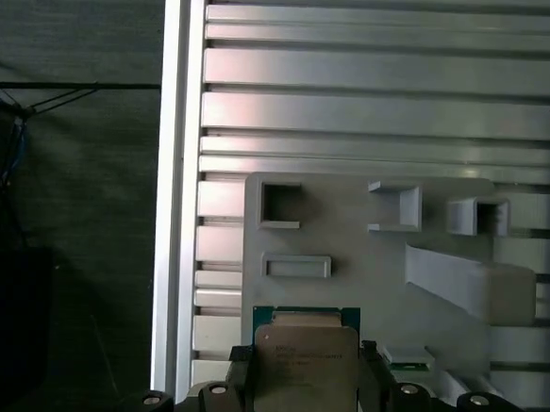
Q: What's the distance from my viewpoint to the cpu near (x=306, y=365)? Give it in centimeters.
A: Maybe 15.0 centimeters.
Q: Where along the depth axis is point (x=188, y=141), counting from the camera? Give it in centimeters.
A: I'd say 33.8 centimeters.
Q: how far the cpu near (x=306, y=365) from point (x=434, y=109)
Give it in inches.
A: ~10.6 inches
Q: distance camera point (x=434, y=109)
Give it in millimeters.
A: Estimated at 331 millimeters.
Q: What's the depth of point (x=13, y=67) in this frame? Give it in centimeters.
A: Approximately 125.0 centimeters.
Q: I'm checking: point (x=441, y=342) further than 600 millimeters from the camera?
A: No.
